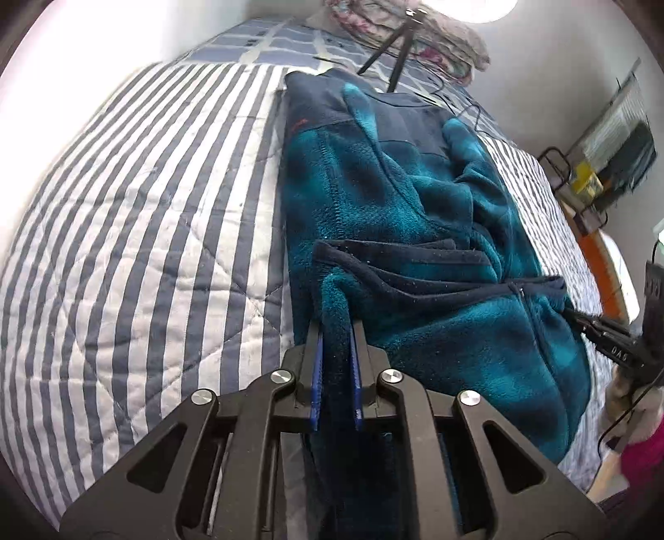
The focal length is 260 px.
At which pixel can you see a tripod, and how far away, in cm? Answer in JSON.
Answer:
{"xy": [404, 53], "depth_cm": 33.3}

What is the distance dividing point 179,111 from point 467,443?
346 millimetres

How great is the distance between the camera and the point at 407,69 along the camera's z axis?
0.70 meters

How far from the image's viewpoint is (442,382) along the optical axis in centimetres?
11.6

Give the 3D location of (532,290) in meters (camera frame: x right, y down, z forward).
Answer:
(0.166, 0.022, 0.165)

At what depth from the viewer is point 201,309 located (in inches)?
5.06

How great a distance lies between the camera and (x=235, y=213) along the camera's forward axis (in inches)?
6.54

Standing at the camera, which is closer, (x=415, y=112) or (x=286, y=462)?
(x=286, y=462)

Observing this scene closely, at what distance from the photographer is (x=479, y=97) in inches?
49.18

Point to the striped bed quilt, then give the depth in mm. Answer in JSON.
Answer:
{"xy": [145, 216], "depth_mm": 143}

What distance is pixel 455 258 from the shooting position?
0.16 m

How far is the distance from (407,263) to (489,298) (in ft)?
0.21

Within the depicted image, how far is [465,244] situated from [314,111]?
0.17m

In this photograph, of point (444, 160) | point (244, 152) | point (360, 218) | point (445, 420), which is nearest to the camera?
point (445, 420)

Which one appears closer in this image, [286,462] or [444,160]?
[286,462]

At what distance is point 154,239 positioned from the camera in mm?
138

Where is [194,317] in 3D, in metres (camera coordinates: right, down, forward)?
(-0.079, 0.030, 0.125)

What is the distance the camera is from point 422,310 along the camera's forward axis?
13.4 centimetres

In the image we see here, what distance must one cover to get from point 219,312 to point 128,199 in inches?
4.83
